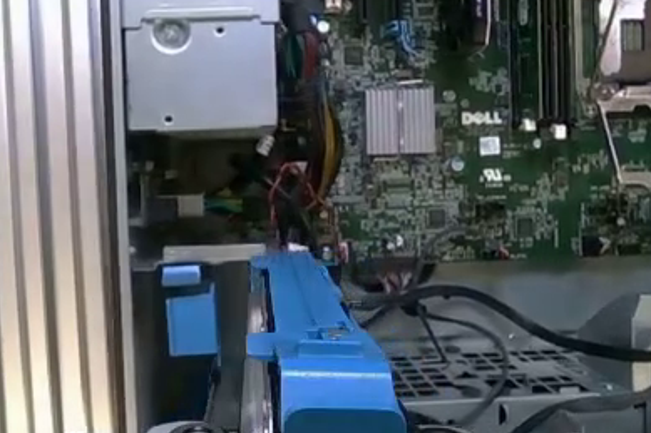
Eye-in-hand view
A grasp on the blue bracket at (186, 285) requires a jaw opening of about 0.02 m.
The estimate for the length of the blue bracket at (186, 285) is 0.04 m.
